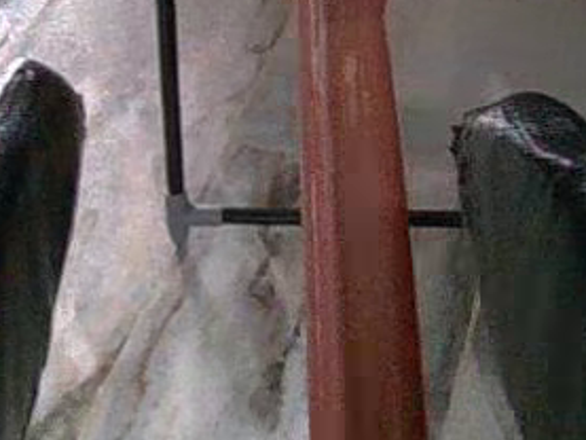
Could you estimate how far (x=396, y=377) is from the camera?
99mm

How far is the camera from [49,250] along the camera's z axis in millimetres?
82

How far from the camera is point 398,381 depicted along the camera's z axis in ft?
0.324

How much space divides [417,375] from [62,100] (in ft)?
0.164

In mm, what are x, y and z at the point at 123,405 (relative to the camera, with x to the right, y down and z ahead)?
(-149, 160, 767)

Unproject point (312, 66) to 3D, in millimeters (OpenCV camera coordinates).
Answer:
(3, -21, 120)

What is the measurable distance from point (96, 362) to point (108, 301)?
59 millimetres

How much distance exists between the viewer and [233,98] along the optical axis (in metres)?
0.928

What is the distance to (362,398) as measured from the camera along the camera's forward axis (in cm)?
9.8

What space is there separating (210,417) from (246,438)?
0.116ft

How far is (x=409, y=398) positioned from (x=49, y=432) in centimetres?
71.0

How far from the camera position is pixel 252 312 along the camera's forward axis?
32.06 inches

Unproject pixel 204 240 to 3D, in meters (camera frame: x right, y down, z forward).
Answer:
(-0.088, 0.019, 0.847)

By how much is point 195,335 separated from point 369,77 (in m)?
0.704

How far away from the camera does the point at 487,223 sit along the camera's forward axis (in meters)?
0.096

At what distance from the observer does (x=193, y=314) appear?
31.88 inches

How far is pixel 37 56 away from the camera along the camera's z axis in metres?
0.945
